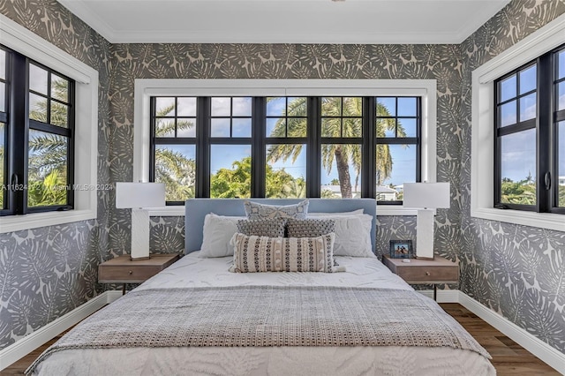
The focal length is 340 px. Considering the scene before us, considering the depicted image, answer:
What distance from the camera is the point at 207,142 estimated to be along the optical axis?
146 inches

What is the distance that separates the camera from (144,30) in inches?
135

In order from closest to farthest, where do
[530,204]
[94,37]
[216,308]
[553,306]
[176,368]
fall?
[176,368] → [216,308] → [553,306] → [530,204] → [94,37]

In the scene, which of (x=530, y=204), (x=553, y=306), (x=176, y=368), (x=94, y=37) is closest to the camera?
(x=176, y=368)

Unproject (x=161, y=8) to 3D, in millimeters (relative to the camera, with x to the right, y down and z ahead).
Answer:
(-1061, -1570, 3010)

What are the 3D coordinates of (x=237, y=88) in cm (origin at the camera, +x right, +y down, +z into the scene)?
(-47, -102, 354)

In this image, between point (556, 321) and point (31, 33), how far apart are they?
13.7ft

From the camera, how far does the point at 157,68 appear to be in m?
3.56

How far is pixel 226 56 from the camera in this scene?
3.54 m

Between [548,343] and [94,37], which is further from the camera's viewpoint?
[94,37]

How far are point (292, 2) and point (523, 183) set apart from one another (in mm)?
2452

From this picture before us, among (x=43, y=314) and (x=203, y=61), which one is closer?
(x=43, y=314)

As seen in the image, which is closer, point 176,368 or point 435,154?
point 176,368

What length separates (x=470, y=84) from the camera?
11.1 feet

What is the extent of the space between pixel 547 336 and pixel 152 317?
2.60 meters

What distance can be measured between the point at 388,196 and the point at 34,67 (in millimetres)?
3404

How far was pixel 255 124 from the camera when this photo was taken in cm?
370

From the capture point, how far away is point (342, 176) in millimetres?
3688

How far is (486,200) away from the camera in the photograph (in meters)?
3.24

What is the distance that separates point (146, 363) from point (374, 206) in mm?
2603

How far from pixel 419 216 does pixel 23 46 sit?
3.46 metres

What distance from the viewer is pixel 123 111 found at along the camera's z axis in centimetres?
355

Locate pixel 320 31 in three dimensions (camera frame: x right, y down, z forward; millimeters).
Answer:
(370, -1544, 3393)
